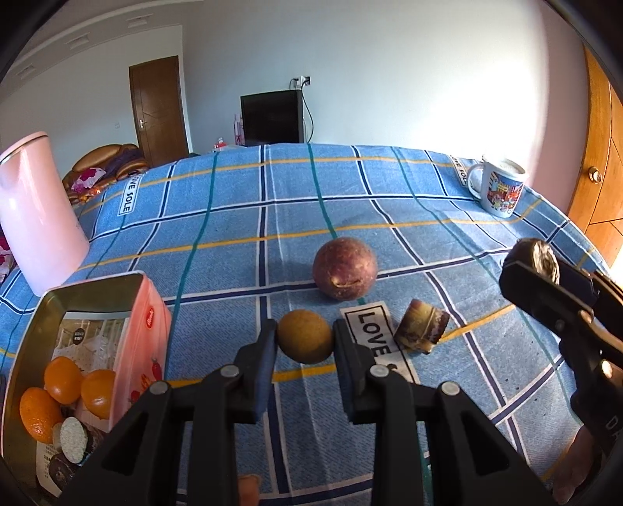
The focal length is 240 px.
- Any idea how far the spot at column 423, row 222 is from the reddish round fruit at column 345, row 269?
- Roughly 18.3 cm.
- Find the depth of the spot at column 423, row 222.
- Roughly 28.0 cm.
- Looking at this photo, is the spot at column 205, row 119 or the small brown-yellow fruit at column 305, row 341 farther from where the picture was taken?
- The spot at column 205, row 119.
- Guess how far the pink tin at column 136, row 331 is from the lens.
- Roughly 11.5 cm.
- Range to the reddish round fruit at column 345, row 269?
- Roughly 16.2 cm.
- How much more distant than the spot at column 122, row 375 is the printed mug at column 500, row 189?
- Roughly 20.0 cm.
